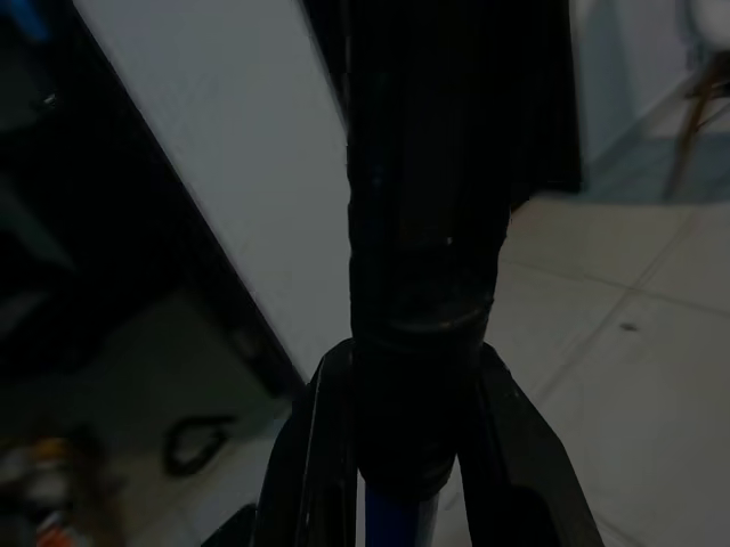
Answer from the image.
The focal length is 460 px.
I want to know how far the point at (84, 37) is from the camera.
A. 111 cm
B. 47 cm
C. 169 cm
D. 72 cm
D
In this picture, how far from the camera is the point at (144, 111)?
A. 112 cm
B. 78 cm
B
For this image, determine the depth of the point at (465, 383).
A. 7 cm
B. 2 cm
C. 1 cm
D. 4 cm
A
What's the camera's distance to the point at (246, 121)?
A. 44 cm
B. 86 cm
B
Depth to the point at (145, 78), please.
A. 76 cm
B. 149 cm
C. 39 cm
A
What distance separates the point at (246, 121) from the point at (465, 383)?
A. 88 cm
B. 49 cm
A
Find the distance between the point at (494, 450) and the camera.
A. 12 cm
B. 2 cm
C. 4 cm
D. 7 cm
D
Where along the depth axis is the point at (521, 396), counting from the camera?
A. 5 cm
B. 8 cm
B
